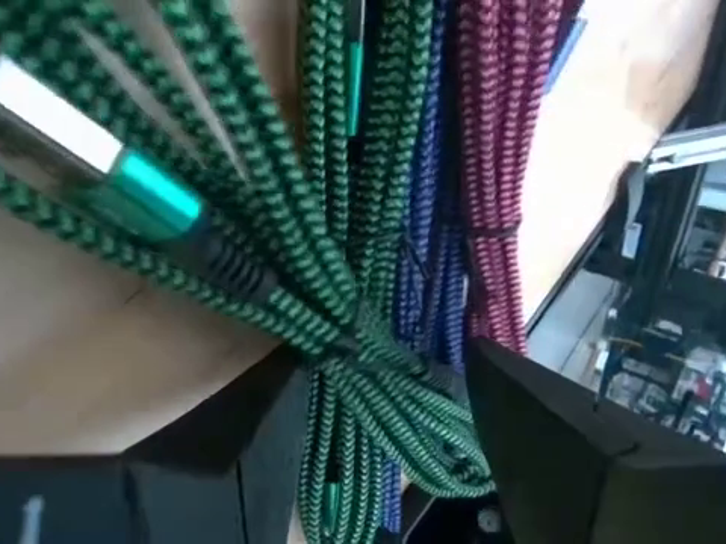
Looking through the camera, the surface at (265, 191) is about 8 cm away.
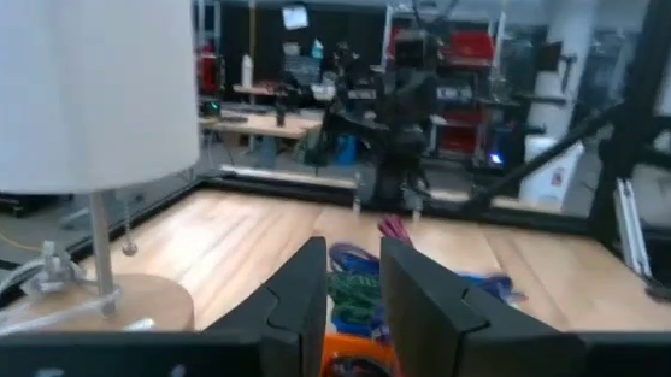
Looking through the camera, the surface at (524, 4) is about 428 cm away.
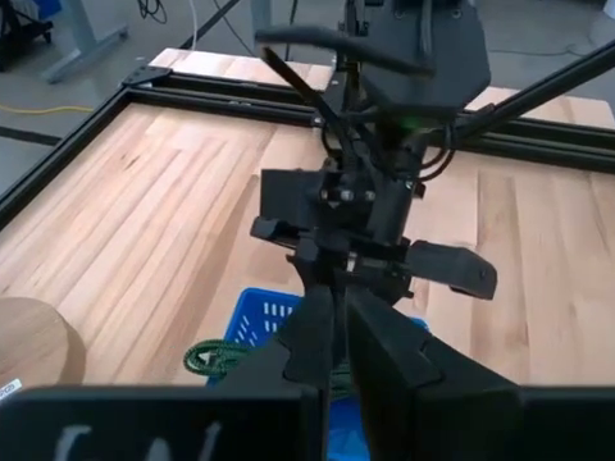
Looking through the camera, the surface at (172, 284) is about 42 cm away.
